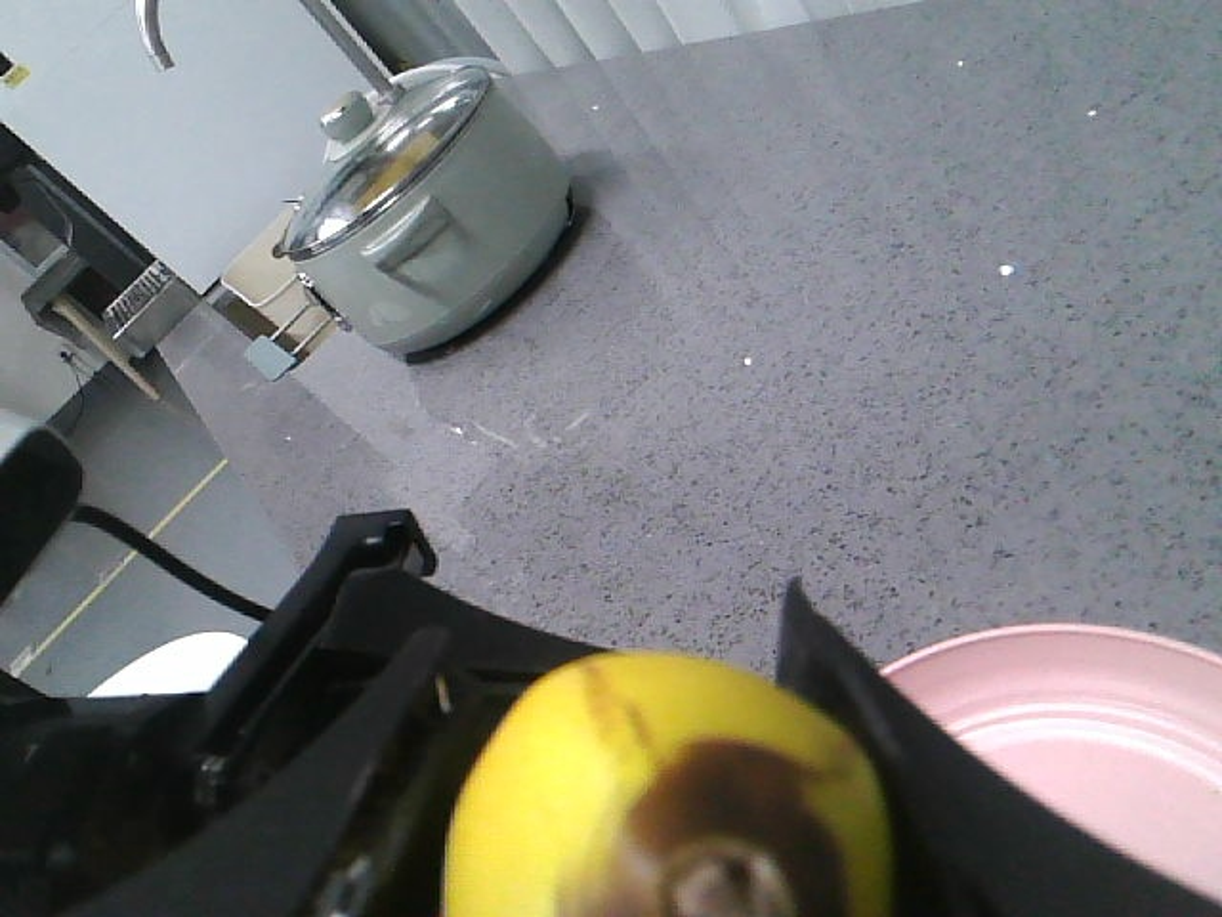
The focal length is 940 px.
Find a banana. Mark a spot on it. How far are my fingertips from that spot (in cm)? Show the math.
Where the fingertips would meet: pixel (629, 694), depth ≈ 11.7 cm
Banana: pixel (652, 784), depth ≈ 7.0 cm
Ahead = object depth - fingertip depth = 7.0 - 11.7 = -4.7 cm
Right of the fingertips ≈ 0.0 cm
Down from the fingertips ≈ -0.6 cm
Distance = √(ahead² + right² + down²) = √((-4.7)² + 0.0² + (-0.6)²) = 4.7 cm
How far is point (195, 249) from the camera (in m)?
1.579
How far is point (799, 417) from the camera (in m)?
0.489
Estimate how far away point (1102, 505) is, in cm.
35.5
